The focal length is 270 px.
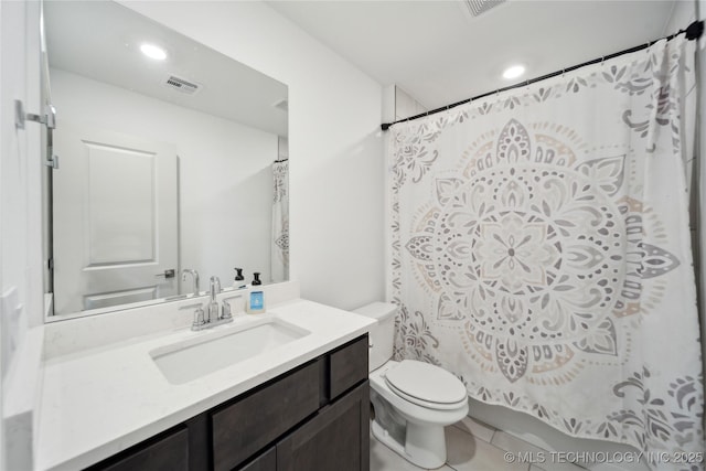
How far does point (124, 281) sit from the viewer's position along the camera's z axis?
3.28 ft

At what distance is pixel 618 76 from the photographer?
1.20 m

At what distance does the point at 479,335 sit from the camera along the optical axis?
1586mm

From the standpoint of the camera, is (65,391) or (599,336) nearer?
(65,391)

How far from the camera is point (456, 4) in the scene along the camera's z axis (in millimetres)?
1411

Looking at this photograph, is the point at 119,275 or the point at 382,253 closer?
the point at 119,275

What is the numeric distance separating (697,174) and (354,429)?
66.2 inches

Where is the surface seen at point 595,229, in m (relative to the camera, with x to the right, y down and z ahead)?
(1.14, -0.03, 1.26)

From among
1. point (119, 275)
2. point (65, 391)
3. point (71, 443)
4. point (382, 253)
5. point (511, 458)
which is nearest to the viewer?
point (71, 443)

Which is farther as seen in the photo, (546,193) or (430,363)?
(430,363)

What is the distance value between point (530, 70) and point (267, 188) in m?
2.08

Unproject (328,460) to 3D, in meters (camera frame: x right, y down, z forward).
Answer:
(-0.09, 0.78, 0.93)

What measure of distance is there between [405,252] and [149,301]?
146 centimetres

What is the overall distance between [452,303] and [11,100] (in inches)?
72.6

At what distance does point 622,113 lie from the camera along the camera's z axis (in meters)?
1.20

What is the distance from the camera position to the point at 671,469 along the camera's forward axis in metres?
1.04

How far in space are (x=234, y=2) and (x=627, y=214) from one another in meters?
2.05

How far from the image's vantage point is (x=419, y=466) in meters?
1.39

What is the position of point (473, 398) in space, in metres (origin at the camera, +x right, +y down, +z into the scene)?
(0.76, 1.02, 1.69)

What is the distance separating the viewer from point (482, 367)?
5.19ft

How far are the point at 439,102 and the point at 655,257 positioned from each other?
6.34 feet

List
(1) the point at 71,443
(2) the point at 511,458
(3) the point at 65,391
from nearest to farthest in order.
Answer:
(1) the point at 71,443 → (3) the point at 65,391 → (2) the point at 511,458

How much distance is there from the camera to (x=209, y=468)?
0.65 metres
